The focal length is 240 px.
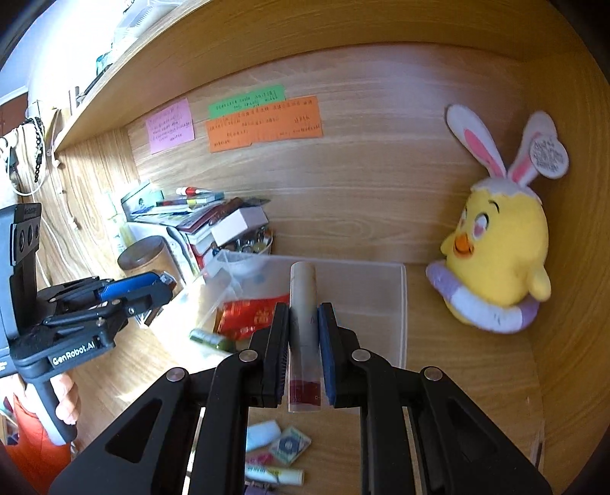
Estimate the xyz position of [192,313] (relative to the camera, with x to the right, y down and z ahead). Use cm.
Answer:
(-14.4, 8.0, 28.3)

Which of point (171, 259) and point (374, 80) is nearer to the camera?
point (374, 80)

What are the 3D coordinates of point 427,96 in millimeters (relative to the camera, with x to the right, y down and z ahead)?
(169, -209, 228)

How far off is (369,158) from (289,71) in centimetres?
17.7

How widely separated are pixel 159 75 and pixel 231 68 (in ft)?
0.37

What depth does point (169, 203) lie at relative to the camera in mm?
401

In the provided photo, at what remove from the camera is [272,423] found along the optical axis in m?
0.18

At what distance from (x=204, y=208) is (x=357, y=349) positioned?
1.135ft

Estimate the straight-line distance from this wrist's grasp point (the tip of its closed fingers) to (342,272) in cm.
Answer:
16.8

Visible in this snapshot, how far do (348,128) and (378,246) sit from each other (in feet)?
0.64

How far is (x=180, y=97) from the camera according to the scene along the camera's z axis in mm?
333

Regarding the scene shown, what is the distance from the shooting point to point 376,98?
0.26 metres

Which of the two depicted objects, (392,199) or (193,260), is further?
(193,260)

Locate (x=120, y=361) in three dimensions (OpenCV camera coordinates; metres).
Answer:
(-0.284, 0.171, 0.261)

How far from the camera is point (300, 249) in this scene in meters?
0.43

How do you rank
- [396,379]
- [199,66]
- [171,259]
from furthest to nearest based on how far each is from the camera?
[171,259] → [199,66] → [396,379]

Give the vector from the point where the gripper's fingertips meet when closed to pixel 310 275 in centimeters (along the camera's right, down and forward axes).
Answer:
(0.5, -2.3, 1.2)

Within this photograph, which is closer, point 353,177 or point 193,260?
point 353,177

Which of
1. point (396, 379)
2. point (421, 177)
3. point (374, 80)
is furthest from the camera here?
point (421, 177)

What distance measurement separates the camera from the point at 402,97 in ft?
0.80

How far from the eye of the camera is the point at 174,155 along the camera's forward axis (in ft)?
1.36

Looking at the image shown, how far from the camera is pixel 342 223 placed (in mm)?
380

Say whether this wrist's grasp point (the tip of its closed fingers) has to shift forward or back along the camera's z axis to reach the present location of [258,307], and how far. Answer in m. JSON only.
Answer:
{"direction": "forward", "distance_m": 0.174}

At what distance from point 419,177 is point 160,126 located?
50.0 centimetres

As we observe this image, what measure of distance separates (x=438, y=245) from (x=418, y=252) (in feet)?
0.12

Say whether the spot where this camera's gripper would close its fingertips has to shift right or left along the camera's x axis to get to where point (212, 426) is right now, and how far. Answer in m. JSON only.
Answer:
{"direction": "left", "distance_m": 0.024}

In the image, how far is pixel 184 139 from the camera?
1.261 ft
